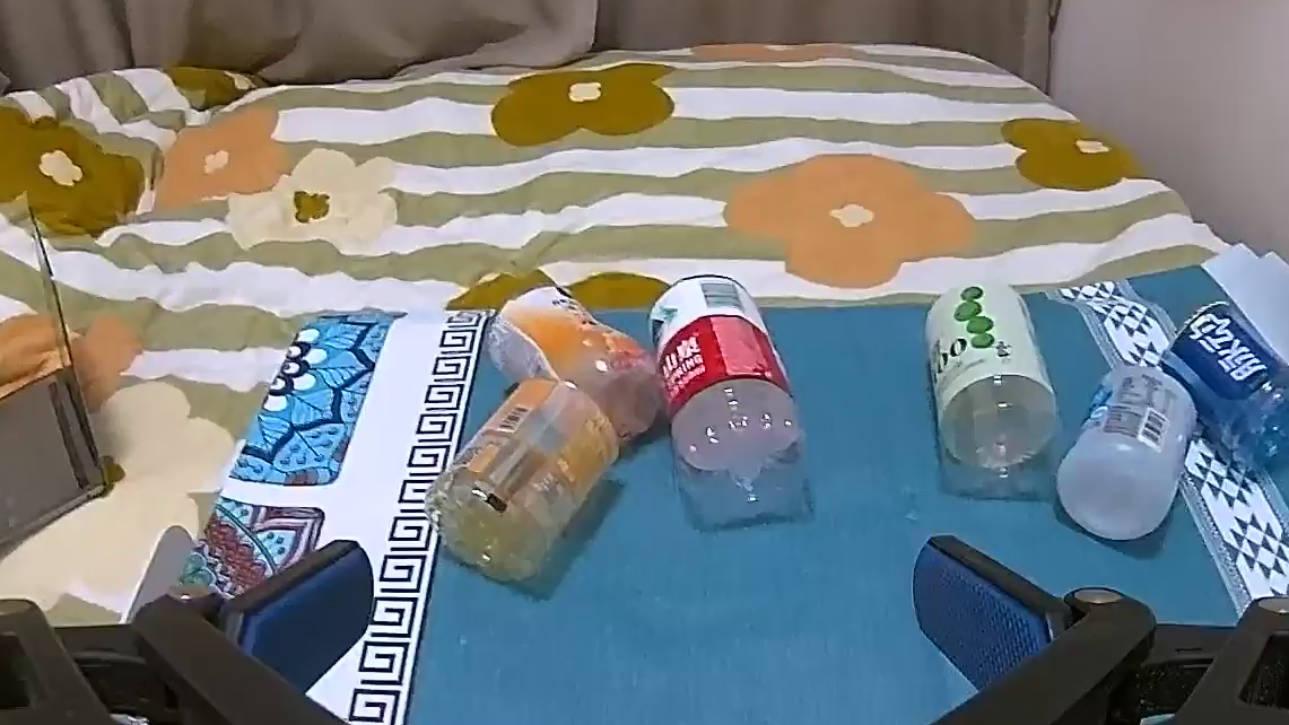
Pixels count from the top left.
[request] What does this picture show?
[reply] Several plastic bottles lie on a blue patterned cloth in front of a flowery, striped bedspread, with gripper jaws in the foreground.
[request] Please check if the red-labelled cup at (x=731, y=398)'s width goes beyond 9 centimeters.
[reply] No
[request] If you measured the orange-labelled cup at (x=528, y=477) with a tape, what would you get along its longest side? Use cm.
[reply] 10
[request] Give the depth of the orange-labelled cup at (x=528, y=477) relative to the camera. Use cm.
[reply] 36
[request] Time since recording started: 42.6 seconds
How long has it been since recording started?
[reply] 42.6 seconds
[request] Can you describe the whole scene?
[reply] A group of plastic bottles with different coloured labels lies on a teal-blue cloth with patterned white borders. Behind it is a bed cover with green and white stripes and large flowers, with a brownish curtain at the back. Black gripper parts with blue pads reach in from the bottom corners.
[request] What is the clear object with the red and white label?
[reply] A plastic bottle
